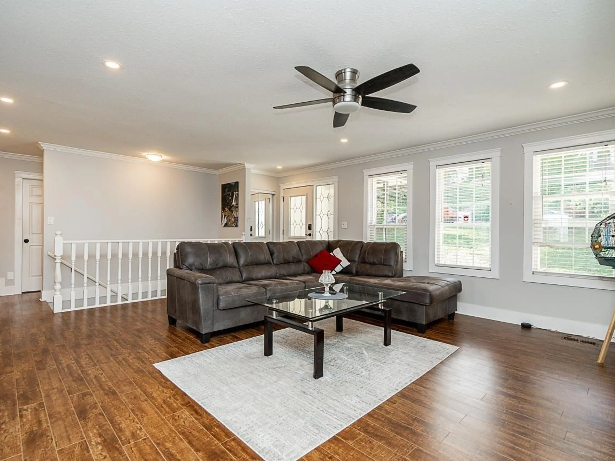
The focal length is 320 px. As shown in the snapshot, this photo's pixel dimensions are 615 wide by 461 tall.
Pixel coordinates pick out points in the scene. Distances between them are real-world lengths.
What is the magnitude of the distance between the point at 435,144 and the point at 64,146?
582 cm

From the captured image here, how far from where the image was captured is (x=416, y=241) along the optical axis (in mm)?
5216

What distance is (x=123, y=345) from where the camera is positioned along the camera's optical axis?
3.17 meters

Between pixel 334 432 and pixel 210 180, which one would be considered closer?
pixel 334 432

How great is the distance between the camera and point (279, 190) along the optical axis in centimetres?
757

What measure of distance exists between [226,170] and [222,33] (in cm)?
501

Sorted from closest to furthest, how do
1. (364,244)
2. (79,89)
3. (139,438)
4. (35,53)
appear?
(139,438)
(35,53)
(79,89)
(364,244)

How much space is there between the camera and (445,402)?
2.23m

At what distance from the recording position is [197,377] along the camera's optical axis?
98.9 inches

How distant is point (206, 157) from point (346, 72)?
398cm

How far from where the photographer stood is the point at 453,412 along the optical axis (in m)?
2.10

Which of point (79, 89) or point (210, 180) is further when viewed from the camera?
point (210, 180)

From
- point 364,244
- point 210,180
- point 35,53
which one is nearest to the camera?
point 35,53

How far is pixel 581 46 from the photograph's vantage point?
7.59ft

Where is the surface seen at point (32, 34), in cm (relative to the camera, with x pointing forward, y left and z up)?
(214, 184, 132)

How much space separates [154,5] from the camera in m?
1.86

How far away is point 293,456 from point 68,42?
3.00m

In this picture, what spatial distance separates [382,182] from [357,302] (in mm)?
3122

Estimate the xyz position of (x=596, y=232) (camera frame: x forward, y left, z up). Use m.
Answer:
(3.22, -2.82, -0.02)

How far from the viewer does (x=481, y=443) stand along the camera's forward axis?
5.92ft

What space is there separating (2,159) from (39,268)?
6.64 feet

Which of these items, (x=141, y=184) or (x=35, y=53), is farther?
(x=141, y=184)

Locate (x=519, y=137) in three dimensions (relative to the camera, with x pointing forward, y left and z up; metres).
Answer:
(4.21, -2.70, 1.19)
